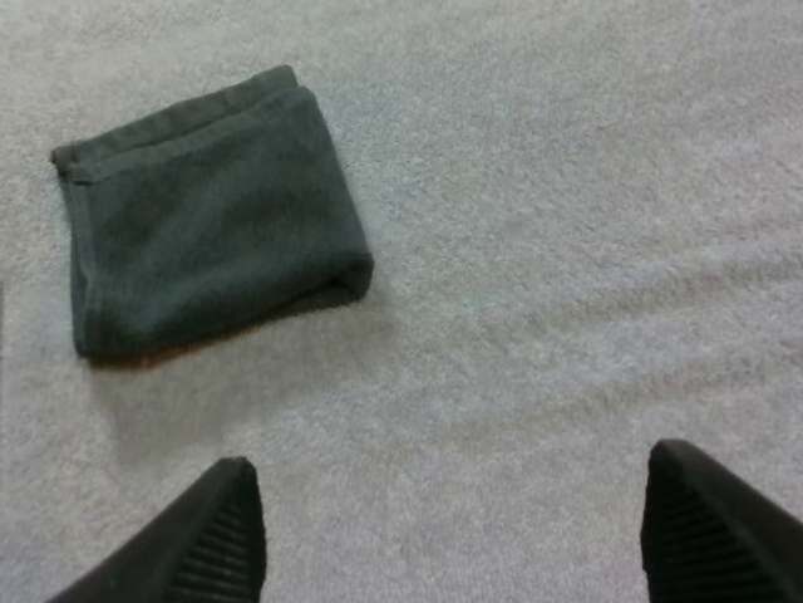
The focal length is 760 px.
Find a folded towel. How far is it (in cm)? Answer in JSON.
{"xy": [207, 225], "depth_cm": 39.3}
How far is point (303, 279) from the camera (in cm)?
37.0
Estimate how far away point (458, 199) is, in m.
0.42
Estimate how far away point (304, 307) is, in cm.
38.6
